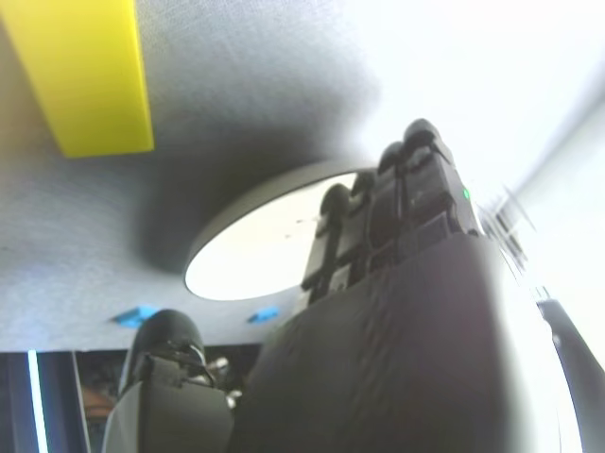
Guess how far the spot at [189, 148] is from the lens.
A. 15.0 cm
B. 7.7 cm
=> A.
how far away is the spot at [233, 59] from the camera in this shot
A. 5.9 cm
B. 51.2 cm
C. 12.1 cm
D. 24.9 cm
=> C.
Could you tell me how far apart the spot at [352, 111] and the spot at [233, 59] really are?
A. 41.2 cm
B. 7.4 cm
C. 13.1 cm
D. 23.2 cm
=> B.
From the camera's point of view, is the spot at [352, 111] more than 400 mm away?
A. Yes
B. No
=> B.
